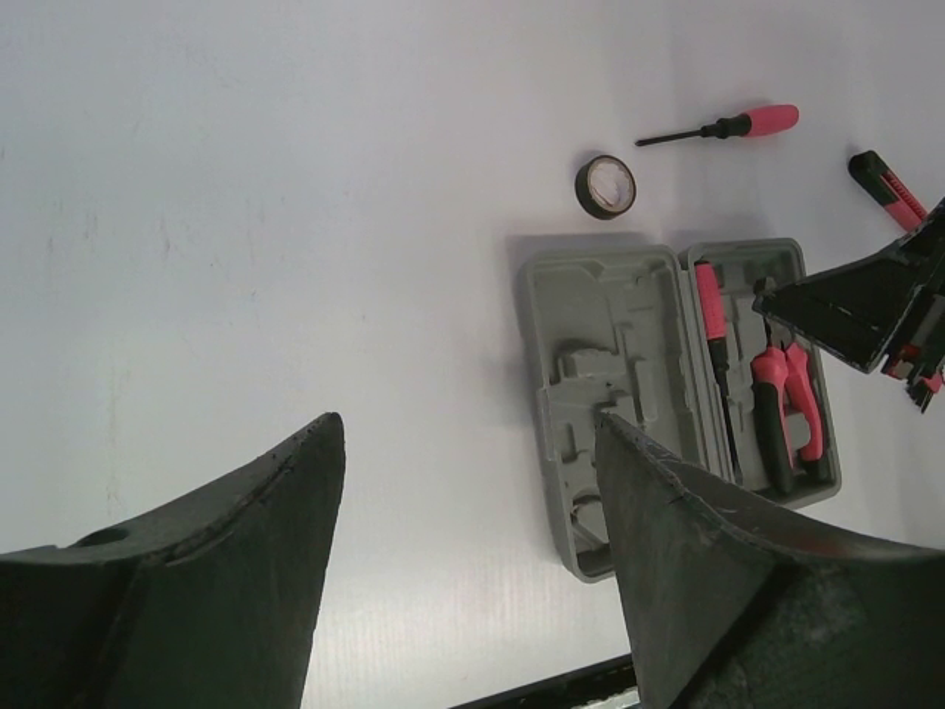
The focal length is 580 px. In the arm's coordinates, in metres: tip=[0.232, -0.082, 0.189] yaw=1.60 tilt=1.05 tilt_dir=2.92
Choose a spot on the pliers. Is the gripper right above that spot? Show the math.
Pliers: at (778, 370)
Spot straight below the gripper: (340, 428)
Error right in the image ≈ 0.314 m
Error up in the image ≈ 0.039 m
Image right, in the arm's axes = (cos(yaw), sin(yaw)) = (cos(1.60), sin(1.60)) = (-0.029, 1.000)
Image up, in the arm's axes = (-sin(yaw), cos(yaw)) = (-1.000, -0.029)
Move = error right · image right + error up · image up = 0.314 · (-0.029, 1.000) + 0.039 · (-1.000, -0.029) = (-0.048, 0.313) m
New position = tip + move = (0.232, -0.082) + (-0.048, 0.313) = (0.184, 0.231) m
Length of the move = √((-0.048)² + 0.313²) = 0.317 m
Lined up (within 0.02 m)? 0.317 ≥ 0.02, so no
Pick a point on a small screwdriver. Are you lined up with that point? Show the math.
Small screwdriver: at (759, 121)
Spot straight below the gripper: (340, 428)
Error right in the image ≈ 0.317 m
Error up in the image ≈ 0.235 m
Image right, in the arm's axes = (cos(yaw), sin(yaw)) = (cos(1.60), sin(1.60)) = (-0.029, 1.000)
Image up, in the arm's axes = (-sin(yaw), cos(yaw)) = (-1.000, -0.029)
Move = error right · image right + error up · image up = 0.317 · (-0.029, 1.000) + 0.235 · (-1.000, -0.029) = (-0.244, 0.310) m
New position = tip + move = (0.232, -0.082) + (-0.244, 0.310) = (-0.012, 0.228) m
Length of the move = √((-0.244)² + 0.310²) = 0.395 m
Lined up (within 0.02 m)? 0.395 ≥ 0.02, so no
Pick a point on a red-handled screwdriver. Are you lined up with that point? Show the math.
Red-handled screwdriver: at (706, 284)
Spot straight below the gripper: (340, 428)
Error right in the image ≈ 0.248 m
Error up in the image ≈ 0.097 m
Image right, in the arm's axes = (cos(yaw), sin(yaw)) = (cos(1.60), sin(1.60)) = (-0.029, 1.000)
Image up, in the arm's axes = (-sin(yaw), cos(yaw)) = (-1.000, -0.029)
Move = error right · image right + error up · image up = 0.248 · (-0.029, 1.000) + 0.097 · (-1.000, -0.029) = (-0.104, 0.245) m
New position = tip + move = (0.232, -0.082) + (-0.104, 0.245) = (0.128, 0.163) m
Length of the move = √((-0.104)² + 0.245²) = 0.266 m
Lined up (within 0.02 m)? 0.266 ≥ 0.02, so no
